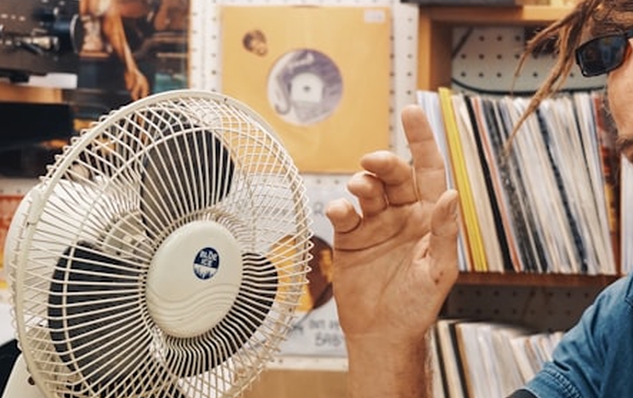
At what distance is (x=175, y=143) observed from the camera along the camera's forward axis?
142 cm

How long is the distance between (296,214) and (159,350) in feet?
0.63

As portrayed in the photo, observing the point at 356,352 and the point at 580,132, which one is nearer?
the point at 356,352

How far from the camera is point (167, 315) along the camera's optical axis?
140 cm

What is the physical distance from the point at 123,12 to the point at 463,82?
58cm

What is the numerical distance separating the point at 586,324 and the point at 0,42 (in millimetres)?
914

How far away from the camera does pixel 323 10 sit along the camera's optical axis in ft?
8.85

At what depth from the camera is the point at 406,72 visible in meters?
2.71

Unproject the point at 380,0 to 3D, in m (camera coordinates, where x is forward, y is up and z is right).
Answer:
(2.70, 0.32, 0.10)

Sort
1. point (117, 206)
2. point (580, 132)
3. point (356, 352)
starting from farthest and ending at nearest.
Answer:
point (580, 132) > point (356, 352) > point (117, 206)

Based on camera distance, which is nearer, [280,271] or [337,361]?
[280,271]

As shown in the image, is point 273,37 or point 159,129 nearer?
point 159,129

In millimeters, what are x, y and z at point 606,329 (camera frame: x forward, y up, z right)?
(1858, -148, 328)

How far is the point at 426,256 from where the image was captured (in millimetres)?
1578

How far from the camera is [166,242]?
1.40 metres

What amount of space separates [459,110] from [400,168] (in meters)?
0.98

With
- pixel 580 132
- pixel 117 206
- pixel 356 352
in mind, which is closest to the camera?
pixel 117 206

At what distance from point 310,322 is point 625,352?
93cm

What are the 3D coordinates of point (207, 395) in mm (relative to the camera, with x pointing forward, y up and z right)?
(1498, -182, -100)

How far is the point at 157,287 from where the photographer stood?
4.58 feet

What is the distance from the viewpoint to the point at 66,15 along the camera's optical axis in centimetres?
240

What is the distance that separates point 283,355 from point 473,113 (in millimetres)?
530

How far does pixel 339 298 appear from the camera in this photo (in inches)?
62.6
